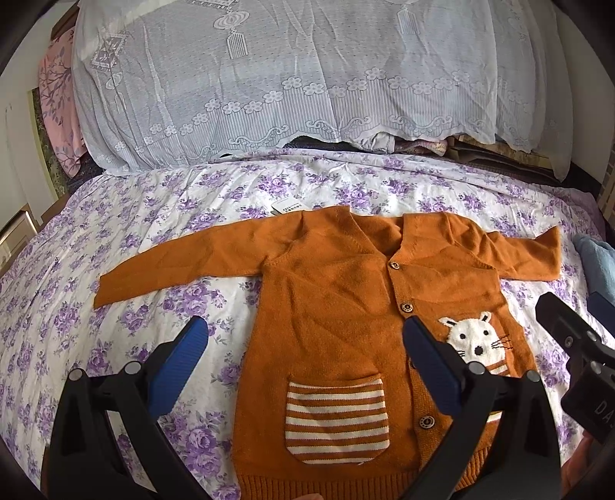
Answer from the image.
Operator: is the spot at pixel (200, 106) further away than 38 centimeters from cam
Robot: Yes.
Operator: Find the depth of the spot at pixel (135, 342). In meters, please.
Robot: 0.194 meters.
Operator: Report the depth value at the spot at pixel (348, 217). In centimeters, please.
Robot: 34.5 centimeters.
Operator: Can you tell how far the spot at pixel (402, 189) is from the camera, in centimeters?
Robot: 41.3 centimeters.
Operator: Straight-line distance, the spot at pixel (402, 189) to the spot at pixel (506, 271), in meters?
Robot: 0.246 meters.
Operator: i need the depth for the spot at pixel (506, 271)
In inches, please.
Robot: 9.7 inches.
